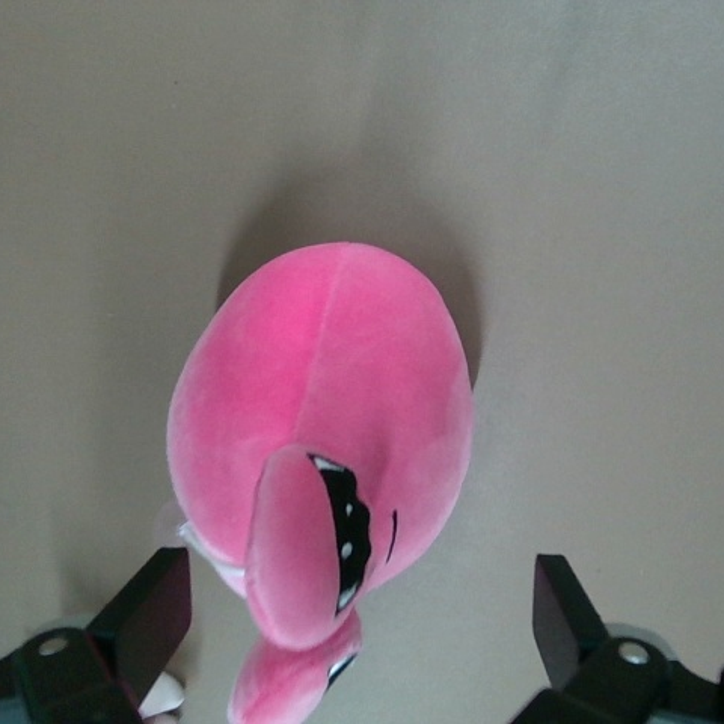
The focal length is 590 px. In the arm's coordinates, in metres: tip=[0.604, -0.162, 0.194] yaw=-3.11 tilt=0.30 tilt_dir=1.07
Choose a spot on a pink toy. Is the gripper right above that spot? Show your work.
Pink toy: pixel (320, 426)
Spot straight below the gripper: (400, 466)
Gap right in the image ≈ -0.028 m
Gap up in the image ≈ 0.021 m
Image right, in the arm's axes = (cos(yaw), sin(yaw)) = (cos(-3.11), sin(-3.11)) = (-1.000, -0.032)
Image up, in the arm's axes = (-sin(yaw), cos(yaw)) = (0.032, -1.000)
Move = gap right × image right + gap up × image up = -0.028 × (-1.000, -0.032) + 0.021 × (0.032, -1.000) = (0.029, -0.020) m
Target = tip + move = (0.604, -0.162) + (0.029, -0.020) = (0.633, -0.182) m
Distance to move = √(0.029² + (-0.020)²) = 0.035 m
Lined up (within 0.02 m)? 0.035 ≥ 0.02, so no
